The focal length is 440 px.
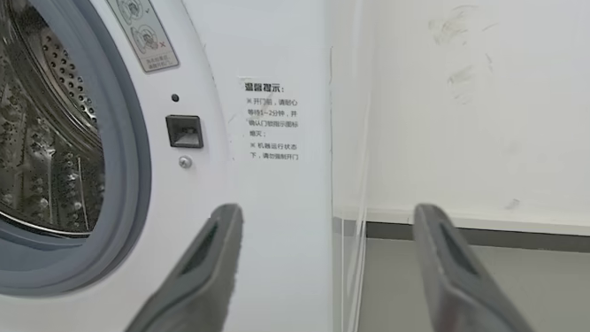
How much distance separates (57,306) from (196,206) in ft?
0.66

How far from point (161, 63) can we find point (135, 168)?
81 mm

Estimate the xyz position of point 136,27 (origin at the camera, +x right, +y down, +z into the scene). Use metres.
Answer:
(-0.094, -0.083, 0.272)

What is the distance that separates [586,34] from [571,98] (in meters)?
0.11

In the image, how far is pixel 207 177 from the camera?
30.7 centimetres

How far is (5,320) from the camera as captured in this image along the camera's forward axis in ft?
1.43

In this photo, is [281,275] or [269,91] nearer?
[269,91]

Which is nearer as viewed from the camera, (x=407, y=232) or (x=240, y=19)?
(x=240, y=19)

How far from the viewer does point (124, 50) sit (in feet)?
0.92

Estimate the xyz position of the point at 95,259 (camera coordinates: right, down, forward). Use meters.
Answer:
(-0.164, 0.077, 0.365)

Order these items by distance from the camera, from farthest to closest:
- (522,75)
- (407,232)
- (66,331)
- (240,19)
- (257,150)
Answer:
(407,232) > (522,75) > (66,331) > (257,150) > (240,19)

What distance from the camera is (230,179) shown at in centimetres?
28.3

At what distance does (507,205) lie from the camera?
0.86 metres

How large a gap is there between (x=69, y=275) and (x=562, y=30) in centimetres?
79.5

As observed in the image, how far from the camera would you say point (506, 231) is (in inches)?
34.72

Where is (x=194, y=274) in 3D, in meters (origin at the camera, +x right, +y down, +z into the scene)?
(-0.021, 0.022, 0.090)

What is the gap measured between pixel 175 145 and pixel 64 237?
0.853 feet

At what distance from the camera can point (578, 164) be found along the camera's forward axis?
795 millimetres

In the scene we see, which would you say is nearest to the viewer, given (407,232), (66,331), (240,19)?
(240,19)

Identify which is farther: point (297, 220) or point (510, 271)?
point (510, 271)

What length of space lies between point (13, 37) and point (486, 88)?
2.583ft

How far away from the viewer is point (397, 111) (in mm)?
844

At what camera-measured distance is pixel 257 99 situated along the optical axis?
0.25 meters
